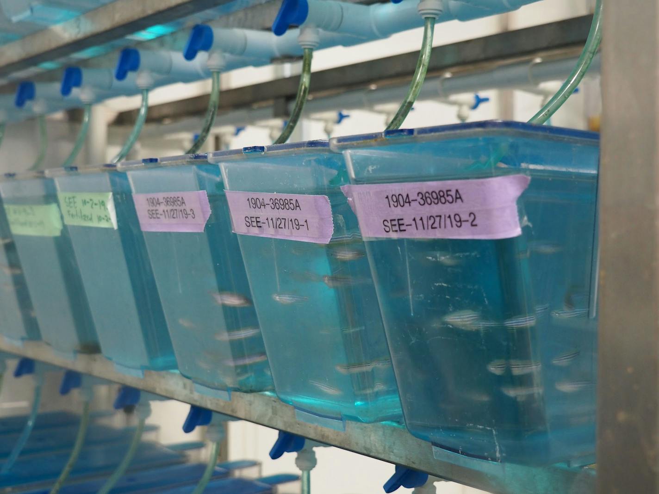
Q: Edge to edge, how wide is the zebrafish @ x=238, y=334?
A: 0.2 inches
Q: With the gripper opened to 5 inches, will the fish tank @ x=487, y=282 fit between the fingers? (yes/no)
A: yes
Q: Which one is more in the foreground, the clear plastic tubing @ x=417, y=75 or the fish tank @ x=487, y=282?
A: the fish tank
